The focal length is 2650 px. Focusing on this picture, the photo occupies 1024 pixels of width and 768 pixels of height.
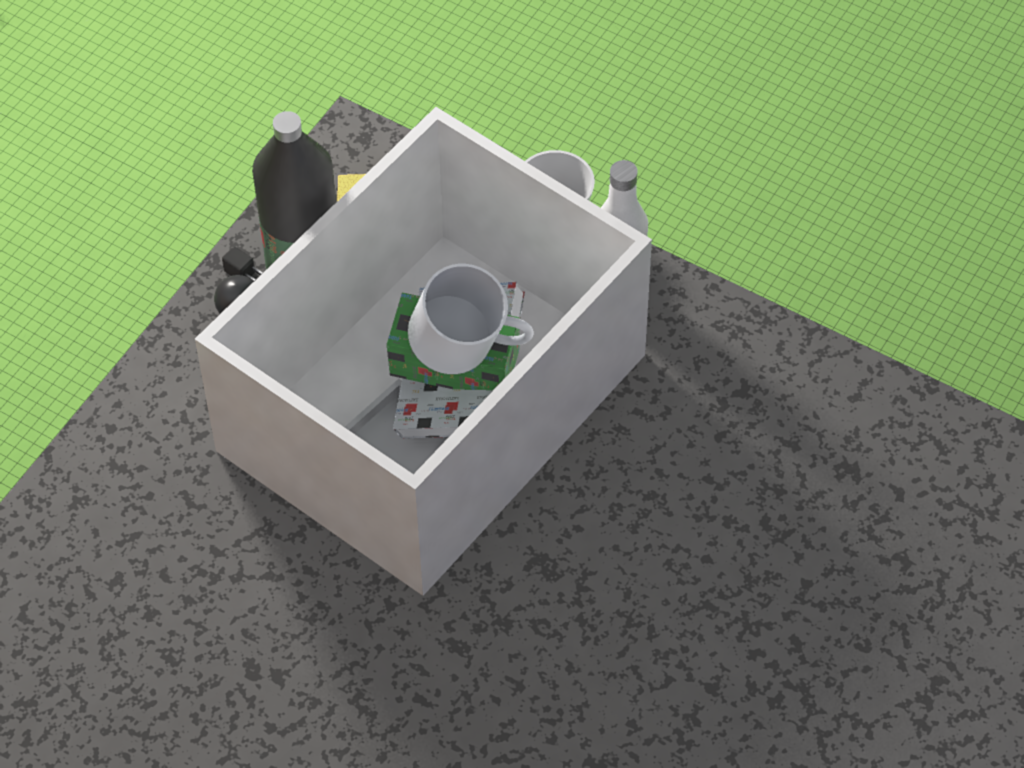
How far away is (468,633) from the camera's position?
2.832m

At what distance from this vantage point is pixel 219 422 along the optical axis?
2.897 metres

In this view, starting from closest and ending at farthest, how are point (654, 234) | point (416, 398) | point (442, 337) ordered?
point (442, 337), point (416, 398), point (654, 234)

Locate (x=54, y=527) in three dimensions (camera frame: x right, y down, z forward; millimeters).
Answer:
(-503, 158, 2910)

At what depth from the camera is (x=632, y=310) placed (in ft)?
9.571

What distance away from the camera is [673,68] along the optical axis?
4437 mm

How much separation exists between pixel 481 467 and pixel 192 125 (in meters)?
1.736

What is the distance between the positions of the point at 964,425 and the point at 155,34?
6.512 feet

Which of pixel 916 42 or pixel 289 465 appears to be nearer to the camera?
pixel 289 465

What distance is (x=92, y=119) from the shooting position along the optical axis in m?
4.386

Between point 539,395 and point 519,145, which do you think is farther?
point 519,145

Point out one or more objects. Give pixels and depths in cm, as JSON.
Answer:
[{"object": "plug", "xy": [239, 263], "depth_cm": 307.3}]

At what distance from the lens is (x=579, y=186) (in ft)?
10.192

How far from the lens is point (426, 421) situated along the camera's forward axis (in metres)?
2.929

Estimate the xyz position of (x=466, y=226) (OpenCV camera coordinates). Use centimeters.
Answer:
(-5.3, -18.3, 307.0)

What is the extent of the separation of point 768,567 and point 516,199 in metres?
0.495

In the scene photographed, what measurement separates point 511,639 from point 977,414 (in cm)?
59.7

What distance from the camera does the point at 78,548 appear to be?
113.96 inches
